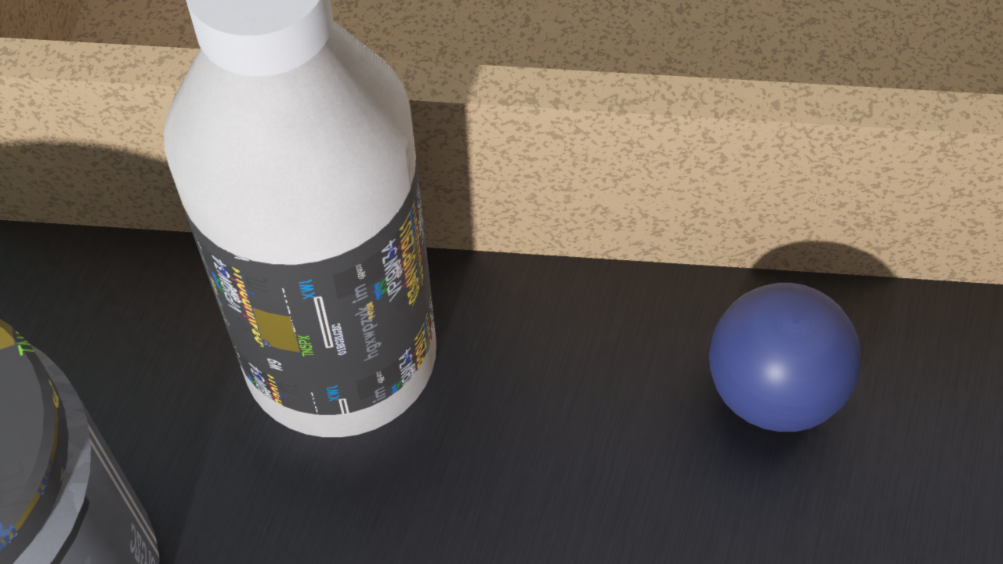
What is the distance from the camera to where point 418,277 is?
0.393m

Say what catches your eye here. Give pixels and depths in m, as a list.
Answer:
- ball (785, 357): 0.397 m

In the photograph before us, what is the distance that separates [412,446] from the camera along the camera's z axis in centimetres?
42.9

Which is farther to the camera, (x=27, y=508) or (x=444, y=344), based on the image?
(x=444, y=344)

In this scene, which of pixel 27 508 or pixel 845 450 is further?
pixel 845 450

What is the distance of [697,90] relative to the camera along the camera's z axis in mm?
402

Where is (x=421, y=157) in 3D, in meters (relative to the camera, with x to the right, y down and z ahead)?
(-0.023, -0.036, 0.424)

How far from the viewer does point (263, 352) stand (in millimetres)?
393

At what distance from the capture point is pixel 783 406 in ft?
1.318

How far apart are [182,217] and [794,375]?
19.8 centimetres

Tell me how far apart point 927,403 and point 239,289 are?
8.16 inches

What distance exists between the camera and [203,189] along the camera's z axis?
1.103 ft

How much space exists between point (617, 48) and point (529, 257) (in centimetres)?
8.9

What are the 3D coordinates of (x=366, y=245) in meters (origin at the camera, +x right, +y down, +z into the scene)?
(-0.033, -0.009, 0.353)

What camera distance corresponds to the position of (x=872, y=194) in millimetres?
421

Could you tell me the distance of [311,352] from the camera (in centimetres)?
38.6

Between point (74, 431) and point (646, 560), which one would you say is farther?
point (646, 560)

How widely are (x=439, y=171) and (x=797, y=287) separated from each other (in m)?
0.109
